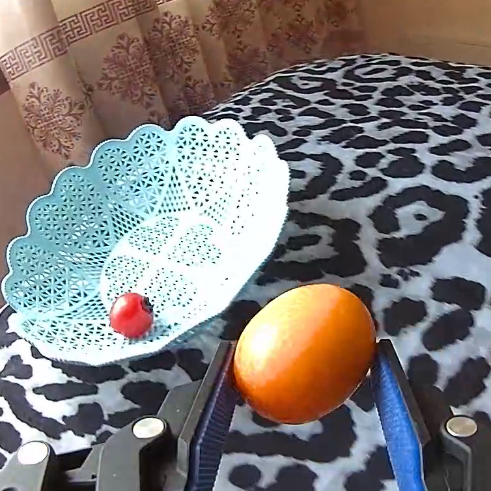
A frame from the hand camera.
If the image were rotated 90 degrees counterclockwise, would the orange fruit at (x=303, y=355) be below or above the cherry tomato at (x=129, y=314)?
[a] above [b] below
a
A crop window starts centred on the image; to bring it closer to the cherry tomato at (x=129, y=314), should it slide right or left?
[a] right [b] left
b
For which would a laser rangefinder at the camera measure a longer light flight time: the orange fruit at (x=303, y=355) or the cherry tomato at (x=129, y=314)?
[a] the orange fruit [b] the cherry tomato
b
